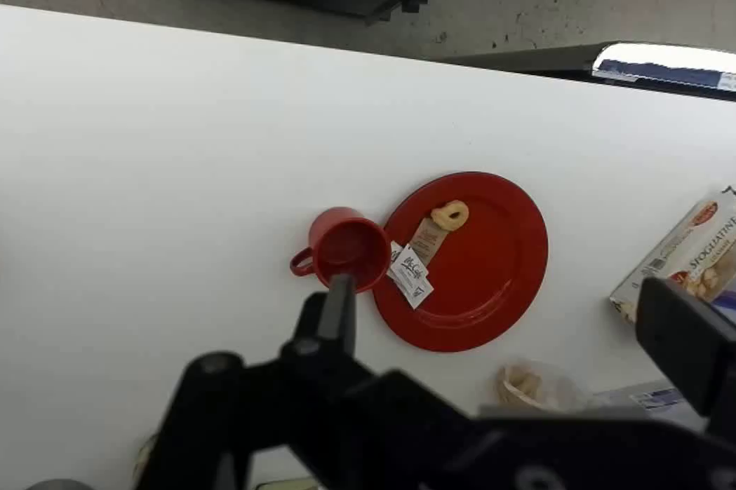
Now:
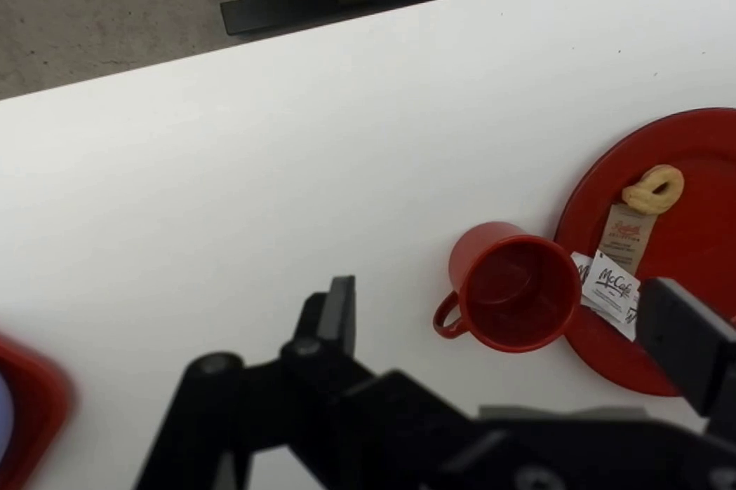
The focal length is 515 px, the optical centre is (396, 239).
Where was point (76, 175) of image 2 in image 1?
[39, 84]
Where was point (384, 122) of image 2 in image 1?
[292, 120]
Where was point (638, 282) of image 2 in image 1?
[427, 271]
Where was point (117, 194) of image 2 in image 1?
[70, 109]
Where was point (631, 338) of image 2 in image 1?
[413, 305]
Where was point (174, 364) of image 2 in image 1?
[75, 251]
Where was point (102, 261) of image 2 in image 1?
[39, 156]
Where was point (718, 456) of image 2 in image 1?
on the gripper
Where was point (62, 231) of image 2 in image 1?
[11, 123]
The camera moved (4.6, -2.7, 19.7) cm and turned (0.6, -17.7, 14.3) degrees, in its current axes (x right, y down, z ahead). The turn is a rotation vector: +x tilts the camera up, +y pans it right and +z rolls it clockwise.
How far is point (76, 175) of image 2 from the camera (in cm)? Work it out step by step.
Same point in image 1: (39, 84)
Lens distortion: small
Corrected for the turn = (39, 84) rotated by (-0.6, 17.7, -14.3) degrees = (216, 173)
Parallax in x = 216 - 76 = 140 px
Pixels from centre = 216 - 396 = -180 px
Depth = (focal length · move right - pixels from centre · move ahead) / parallax = (515 · 4.6 - (-180) · 19.7) / 140 = (2369 - (-3546)) / 140 = 5915 / 140 = 42.2 cm
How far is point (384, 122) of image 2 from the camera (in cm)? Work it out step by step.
Same point in image 1: (292, 120)
Lens distortion: small
Corrected for the turn = (292, 120) rotated by (-0.6, 17.7, -14.3) degrees = (426, 137)
Parallax in x = 426 - 384 = 42 px
Pixels from centre = 426 - 396 = 30 px
Depth = (focal length · move right - pixels from centre · move ahead) / parallax = (515 · 4.6 - 30 · 19.7) / 42 = (2369 - 591) / 42 = 1778 / 42 = 42.3 cm
